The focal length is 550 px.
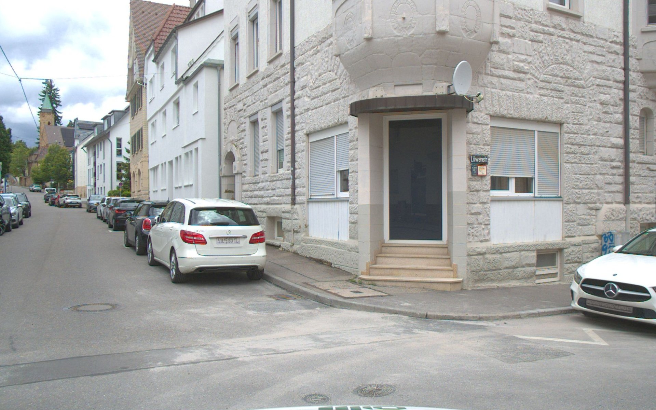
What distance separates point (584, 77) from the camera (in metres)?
12.1

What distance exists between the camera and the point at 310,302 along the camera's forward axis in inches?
353

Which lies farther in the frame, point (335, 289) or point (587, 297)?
point (335, 289)

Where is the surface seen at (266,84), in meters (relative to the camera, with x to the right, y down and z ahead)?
(-1.98, -3.28, 16.29)

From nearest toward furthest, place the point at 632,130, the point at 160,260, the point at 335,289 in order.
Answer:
the point at 335,289, the point at 160,260, the point at 632,130

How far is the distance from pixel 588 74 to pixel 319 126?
20.1 ft

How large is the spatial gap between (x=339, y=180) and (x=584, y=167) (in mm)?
5422

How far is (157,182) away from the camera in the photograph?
36766mm

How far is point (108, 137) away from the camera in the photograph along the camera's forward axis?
67.0 m

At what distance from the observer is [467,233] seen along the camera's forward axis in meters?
10.0

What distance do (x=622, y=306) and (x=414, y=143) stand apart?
4784 mm

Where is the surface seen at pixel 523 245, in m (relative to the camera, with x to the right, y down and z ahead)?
(3.78, 0.84, 10.99)

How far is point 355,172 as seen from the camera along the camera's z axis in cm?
1130

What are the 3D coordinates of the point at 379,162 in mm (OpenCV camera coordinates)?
(895, -725, 10763)

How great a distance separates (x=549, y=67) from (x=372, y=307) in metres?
6.64

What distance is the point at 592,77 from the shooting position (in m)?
12.3

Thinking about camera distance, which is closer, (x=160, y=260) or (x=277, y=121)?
(x=160, y=260)

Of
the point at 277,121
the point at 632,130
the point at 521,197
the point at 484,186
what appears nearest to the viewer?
the point at 484,186

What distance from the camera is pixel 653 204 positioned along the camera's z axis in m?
13.5

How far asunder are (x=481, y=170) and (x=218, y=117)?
1582 centimetres

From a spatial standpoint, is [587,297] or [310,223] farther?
[310,223]

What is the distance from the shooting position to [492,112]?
10.7 metres

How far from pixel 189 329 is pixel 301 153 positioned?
7697 millimetres
